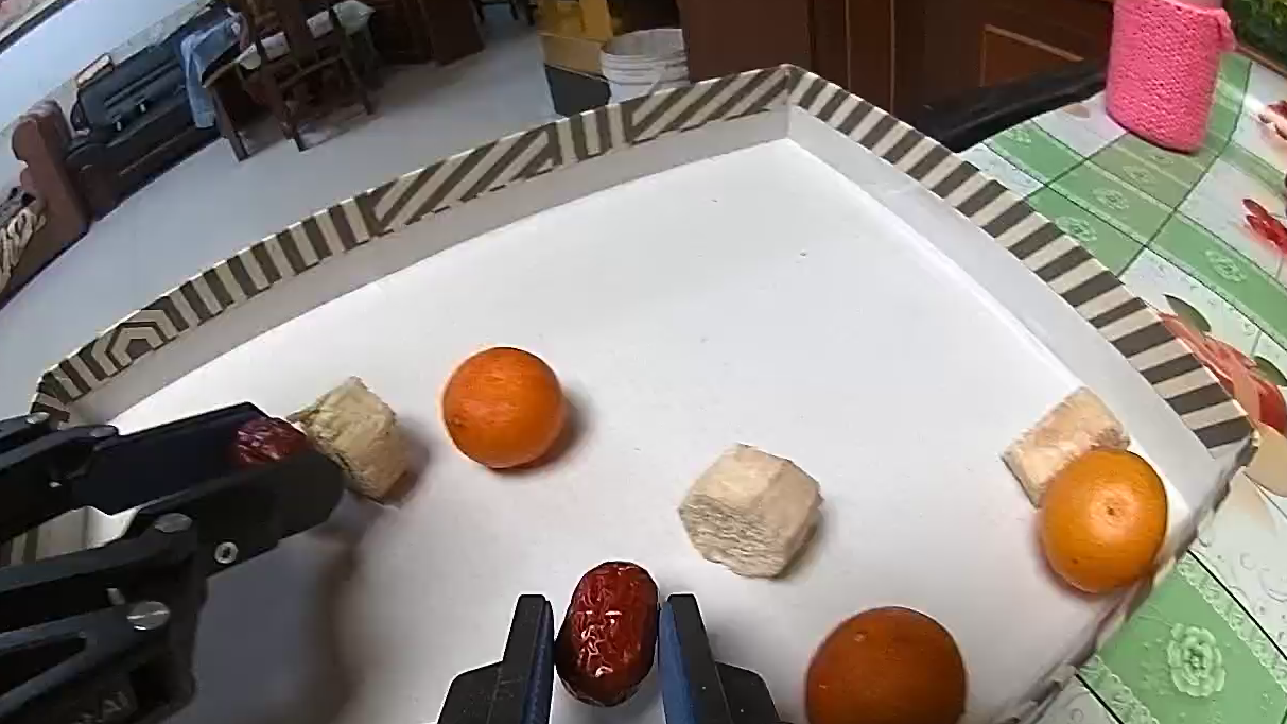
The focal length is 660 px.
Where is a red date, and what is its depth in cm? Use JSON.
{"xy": [608, 638], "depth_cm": 11.6}
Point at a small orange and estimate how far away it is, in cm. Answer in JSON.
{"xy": [1103, 504], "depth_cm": 11.1}
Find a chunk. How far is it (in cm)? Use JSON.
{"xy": [749, 514], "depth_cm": 13.0}
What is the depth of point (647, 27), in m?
1.697
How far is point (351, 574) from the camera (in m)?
0.159
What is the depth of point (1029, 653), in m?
0.121
